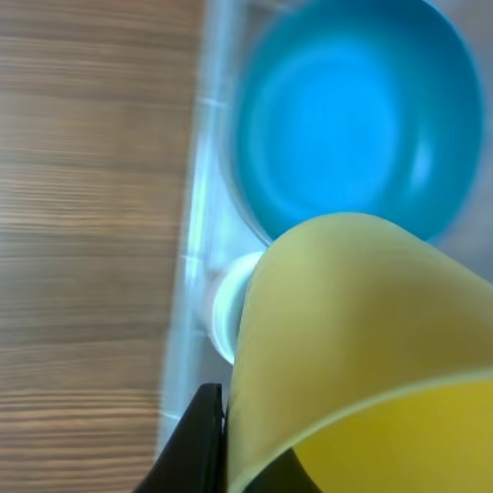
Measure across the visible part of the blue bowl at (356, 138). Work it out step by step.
Real size: about 18.8 cm
Edge pixels: (234, 119), (482, 119)
Apparent size = 482 - 234 = 248 px
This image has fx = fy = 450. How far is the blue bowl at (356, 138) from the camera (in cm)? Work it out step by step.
Depth = focal length * real size / apparent size = 450 * 18.8 / 248 = 34.1 cm
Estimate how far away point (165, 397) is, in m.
0.356
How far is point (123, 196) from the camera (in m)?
0.346
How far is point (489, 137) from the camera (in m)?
0.437
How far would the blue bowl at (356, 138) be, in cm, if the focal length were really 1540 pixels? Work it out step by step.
Depth = focal length * real size / apparent size = 1540 * 18.8 / 248 = 116.7 cm
